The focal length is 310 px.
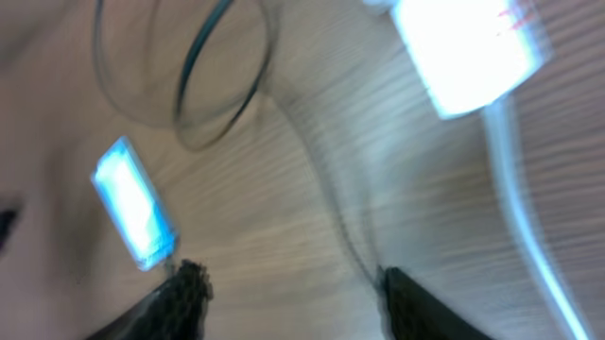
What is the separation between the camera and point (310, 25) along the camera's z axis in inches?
11.48

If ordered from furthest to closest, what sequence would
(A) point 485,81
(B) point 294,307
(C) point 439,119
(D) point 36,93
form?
(D) point 36,93
(B) point 294,307
(C) point 439,119
(A) point 485,81

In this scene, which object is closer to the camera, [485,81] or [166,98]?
[485,81]

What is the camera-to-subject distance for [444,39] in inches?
8.97

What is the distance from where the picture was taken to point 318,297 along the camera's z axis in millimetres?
330

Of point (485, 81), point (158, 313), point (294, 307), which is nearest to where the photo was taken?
point (158, 313)

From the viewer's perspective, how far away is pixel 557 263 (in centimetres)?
23.9

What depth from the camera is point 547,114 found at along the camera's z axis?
0.23 metres

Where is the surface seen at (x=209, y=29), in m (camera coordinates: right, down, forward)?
(-0.099, -0.153, 0.337)

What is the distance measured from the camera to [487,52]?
0.22 m

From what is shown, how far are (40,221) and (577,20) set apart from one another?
0.75m

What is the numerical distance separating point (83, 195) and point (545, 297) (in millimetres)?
581

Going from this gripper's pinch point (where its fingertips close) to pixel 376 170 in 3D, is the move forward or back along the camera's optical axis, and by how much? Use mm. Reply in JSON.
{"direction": "forward", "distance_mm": 191}

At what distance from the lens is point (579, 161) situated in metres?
0.23

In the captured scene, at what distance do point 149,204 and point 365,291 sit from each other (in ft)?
0.95

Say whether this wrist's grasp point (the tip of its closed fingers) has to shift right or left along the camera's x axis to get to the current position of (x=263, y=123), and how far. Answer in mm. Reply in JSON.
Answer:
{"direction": "left", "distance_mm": 38}

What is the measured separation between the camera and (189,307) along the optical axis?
75mm

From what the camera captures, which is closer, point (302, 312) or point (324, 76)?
point (324, 76)

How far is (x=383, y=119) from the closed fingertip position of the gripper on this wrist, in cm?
21.2

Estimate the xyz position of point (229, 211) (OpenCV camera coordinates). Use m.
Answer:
(-0.083, 0.050, 0.361)

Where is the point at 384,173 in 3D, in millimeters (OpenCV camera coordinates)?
(78, 4, 284)

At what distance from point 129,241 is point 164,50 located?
0.892 ft

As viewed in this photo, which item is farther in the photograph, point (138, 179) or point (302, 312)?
point (138, 179)

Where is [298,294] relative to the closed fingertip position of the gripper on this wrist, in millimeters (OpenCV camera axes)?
(-1, 104, 244)

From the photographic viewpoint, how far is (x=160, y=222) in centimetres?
40.0

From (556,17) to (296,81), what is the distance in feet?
0.68

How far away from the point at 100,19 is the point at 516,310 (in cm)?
56.6
